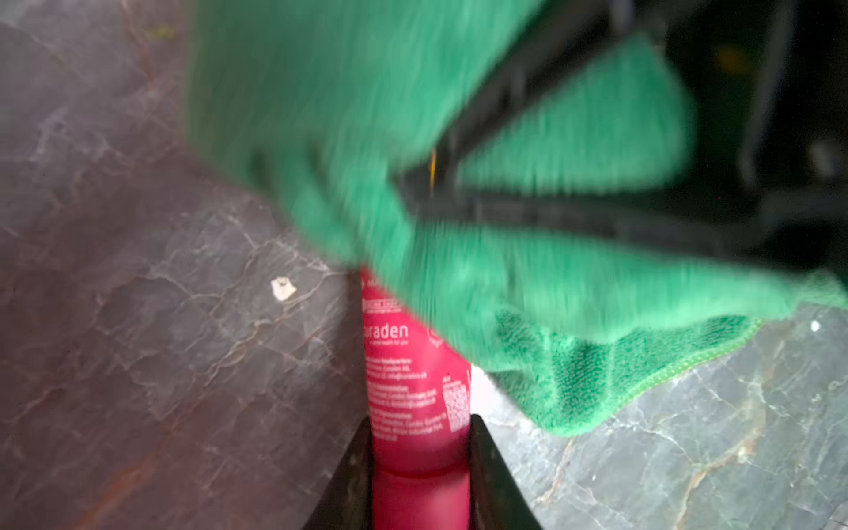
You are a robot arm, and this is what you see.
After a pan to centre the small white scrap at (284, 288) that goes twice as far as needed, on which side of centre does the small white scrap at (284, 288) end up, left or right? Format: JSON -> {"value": "right"}
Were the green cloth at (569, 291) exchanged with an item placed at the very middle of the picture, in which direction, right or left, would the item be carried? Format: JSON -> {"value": "right"}
